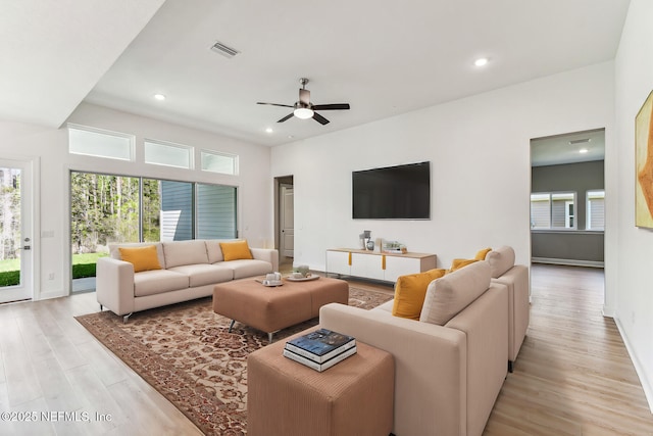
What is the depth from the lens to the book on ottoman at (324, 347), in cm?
141.3
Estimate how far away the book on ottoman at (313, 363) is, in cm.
136.1
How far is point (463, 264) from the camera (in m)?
2.405
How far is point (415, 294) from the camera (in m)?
1.679
